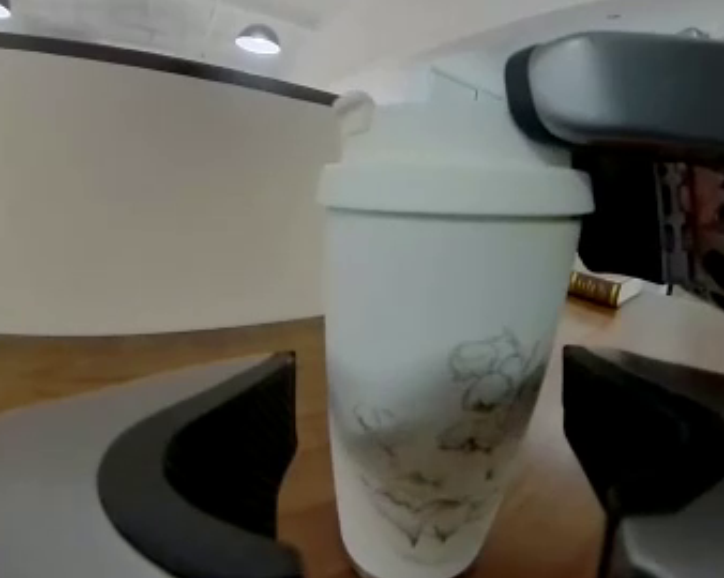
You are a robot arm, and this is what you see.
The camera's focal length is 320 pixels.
From the viewpoint of this photo, the bottle near (442, 382) is 80 millimetres away.
When pixel (230, 127) and pixel (363, 54) are compared by camera distance, the farther is pixel (363, 54).
The distance from the camera to pixel (232, 56) is 4594 millimetres.
